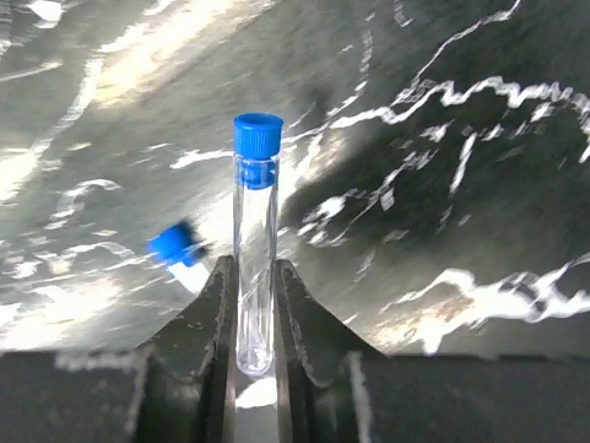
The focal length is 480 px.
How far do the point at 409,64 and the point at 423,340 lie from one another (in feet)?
0.311

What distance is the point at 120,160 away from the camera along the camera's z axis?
185 mm

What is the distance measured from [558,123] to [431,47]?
0.141 feet

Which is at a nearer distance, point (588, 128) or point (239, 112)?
point (588, 128)

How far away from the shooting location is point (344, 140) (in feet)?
0.528

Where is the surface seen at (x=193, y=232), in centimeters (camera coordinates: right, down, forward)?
(-4.0, 0.4, 18.6)

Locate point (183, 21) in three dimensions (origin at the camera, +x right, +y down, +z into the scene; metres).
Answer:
(-0.039, -0.070, 0.162)

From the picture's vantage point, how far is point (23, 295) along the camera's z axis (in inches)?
8.70

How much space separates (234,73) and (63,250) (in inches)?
4.44

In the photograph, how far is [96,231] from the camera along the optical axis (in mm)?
199

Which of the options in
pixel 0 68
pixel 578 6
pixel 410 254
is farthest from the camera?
pixel 0 68

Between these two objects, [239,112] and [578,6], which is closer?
[578,6]

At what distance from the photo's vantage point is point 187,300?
0.645 ft

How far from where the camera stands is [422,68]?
0.486 feet

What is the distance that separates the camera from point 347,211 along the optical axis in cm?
16.8

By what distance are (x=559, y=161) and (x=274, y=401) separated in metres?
0.138

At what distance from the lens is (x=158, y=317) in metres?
0.203

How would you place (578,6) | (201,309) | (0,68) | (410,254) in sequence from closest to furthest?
(201,309)
(578,6)
(410,254)
(0,68)

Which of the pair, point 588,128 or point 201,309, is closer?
point 201,309

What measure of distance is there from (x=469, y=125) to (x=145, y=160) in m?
0.116

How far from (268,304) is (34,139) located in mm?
125

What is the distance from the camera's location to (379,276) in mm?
172

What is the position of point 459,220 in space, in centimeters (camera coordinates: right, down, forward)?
(5.3, -0.1, 15.9)
